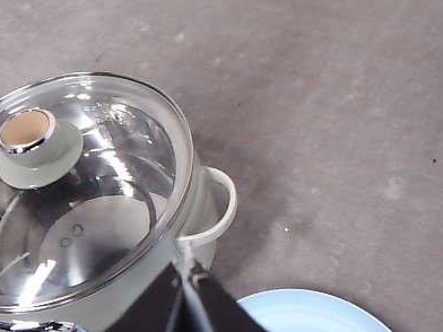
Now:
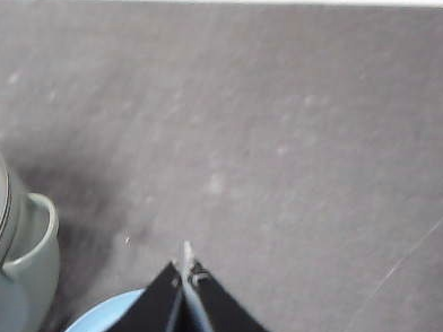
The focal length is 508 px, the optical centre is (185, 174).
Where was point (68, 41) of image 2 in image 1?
[240, 5]
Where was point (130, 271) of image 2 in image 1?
[287, 264]
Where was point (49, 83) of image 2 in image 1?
[215, 47]
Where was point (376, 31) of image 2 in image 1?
out of view
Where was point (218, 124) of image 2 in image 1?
[403, 122]
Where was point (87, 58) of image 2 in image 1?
[258, 26]
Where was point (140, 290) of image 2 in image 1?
[297, 288]
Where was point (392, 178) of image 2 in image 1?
out of view
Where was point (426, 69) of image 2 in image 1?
out of view
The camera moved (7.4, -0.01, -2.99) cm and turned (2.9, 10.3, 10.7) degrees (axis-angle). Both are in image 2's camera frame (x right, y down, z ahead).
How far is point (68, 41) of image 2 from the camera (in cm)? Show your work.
In image 1: (240, 5)
Lens distortion: small
With the camera's turn undone = (240, 5) rotated by (-2.9, -10.3, -10.7) degrees = (119, 34)
Shift in x = 119 - 68 = 51 px
Pixels from centre = 119 - 185 = -66 px
Depth = (focal length * move right - pixels from centre * move ahead) / shift = (508 * 7.4 - (-66) * (-2.99)) / 51 = (3759.2 - 197.34) / 51 = 3561.86 / 51 = 69.8 cm
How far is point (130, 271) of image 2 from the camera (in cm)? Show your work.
In image 1: (287, 264)
Lens distortion: small
With the camera's turn undone = (287, 264) rotated by (-2.9, -10.3, -10.7) degrees = (212, 276)
Shift in x = 212 - 130 = 82 px
Pixels from centre = 212 - 185 = 27 px
Depth = (focal length * move right - pixels from centre * move ahead) / shift = (508 * 7.4 - 27 * (-2.99)) / 82 = (3759.2 - (-80.73)) / 82 = 3839.93 / 82 = 46.8 cm
